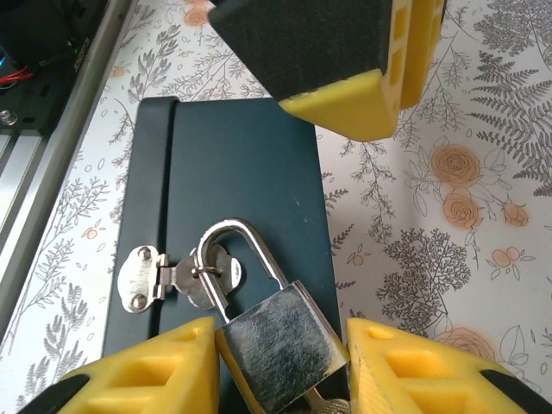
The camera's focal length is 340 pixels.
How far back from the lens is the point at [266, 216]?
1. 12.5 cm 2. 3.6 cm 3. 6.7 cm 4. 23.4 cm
1
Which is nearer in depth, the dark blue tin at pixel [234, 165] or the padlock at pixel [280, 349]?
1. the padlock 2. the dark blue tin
1
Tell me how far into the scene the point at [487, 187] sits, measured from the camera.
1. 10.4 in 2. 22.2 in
1
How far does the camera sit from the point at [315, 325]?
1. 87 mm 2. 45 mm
1
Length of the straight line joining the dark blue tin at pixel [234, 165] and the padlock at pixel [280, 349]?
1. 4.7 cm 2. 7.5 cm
2
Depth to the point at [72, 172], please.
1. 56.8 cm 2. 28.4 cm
2
